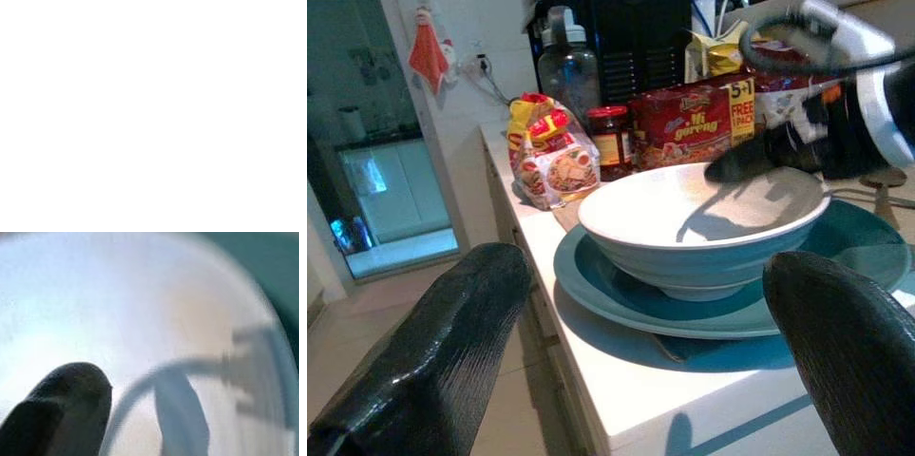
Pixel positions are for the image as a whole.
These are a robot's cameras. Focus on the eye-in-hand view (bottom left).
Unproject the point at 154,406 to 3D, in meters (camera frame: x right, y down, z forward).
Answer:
(0.002, 0.023, 0.154)

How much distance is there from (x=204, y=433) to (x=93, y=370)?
0.172 ft

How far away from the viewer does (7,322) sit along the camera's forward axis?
0.534 ft

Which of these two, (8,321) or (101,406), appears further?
(8,321)

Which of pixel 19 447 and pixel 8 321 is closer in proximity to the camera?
pixel 19 447

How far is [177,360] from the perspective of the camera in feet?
0.492

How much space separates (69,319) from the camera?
162 millimetres

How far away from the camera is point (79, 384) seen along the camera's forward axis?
9.2 cm

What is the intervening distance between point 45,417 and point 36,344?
93mm

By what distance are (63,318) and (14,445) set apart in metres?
0.094

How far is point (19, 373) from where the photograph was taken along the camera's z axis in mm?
169

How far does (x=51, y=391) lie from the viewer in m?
0.088

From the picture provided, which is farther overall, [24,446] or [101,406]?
[101,406]

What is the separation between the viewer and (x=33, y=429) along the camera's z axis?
75 mm

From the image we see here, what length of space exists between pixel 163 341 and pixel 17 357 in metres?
0.057

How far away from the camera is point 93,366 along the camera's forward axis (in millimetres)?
108

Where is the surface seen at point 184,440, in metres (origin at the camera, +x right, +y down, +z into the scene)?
(0.012, 0.033, 0.143)
